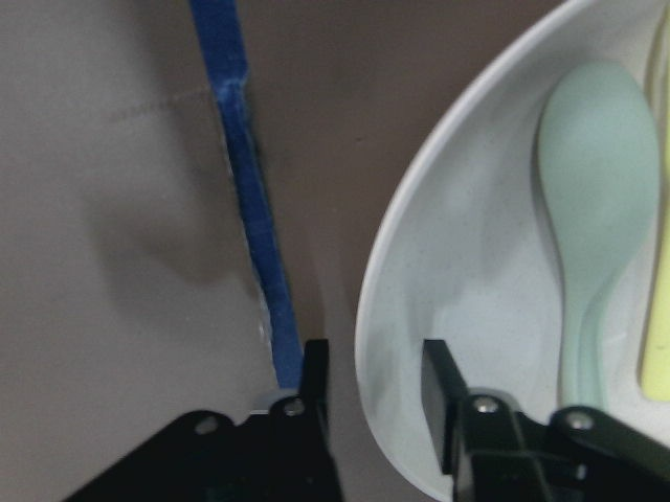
Can you tell how far the point at (324, 265) is from the camera? About 151 mm.
How far back from the lens is the point at (290, 225)? About 142 mm.
How far back from the lens is the point at (456, 298)? About 160 mm.
Depth estimate for the point at (566, 280), please. About 163 mm.
what is distance of the point at (438, 205) to the camera About 141 mm.
Camera distance of the point at (618, 206)? About 149 mm.
Report the depth value at the point at (535, 298). About 168 mm.
how far apart the point at (618, 206) and the point at (535, 298) About 40 mm.
